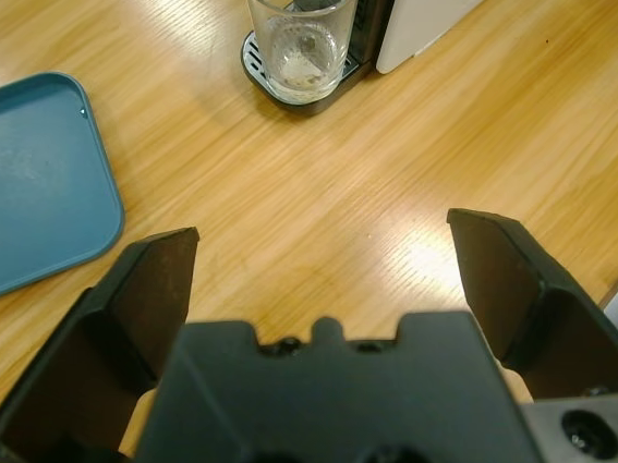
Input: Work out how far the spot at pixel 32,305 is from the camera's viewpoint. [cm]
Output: Looks like 24.6 cm.
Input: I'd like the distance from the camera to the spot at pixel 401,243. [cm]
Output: I'd say 26.8 cm.
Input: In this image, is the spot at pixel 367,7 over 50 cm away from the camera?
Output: Nope.
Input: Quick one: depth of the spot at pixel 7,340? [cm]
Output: Its depth is about 23.9 cm.
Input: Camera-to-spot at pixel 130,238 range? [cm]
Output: The camera is 26.1 cm from the spot at pixel 130,238.
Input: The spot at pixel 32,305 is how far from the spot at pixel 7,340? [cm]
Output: They're about 3.0 cm apart.
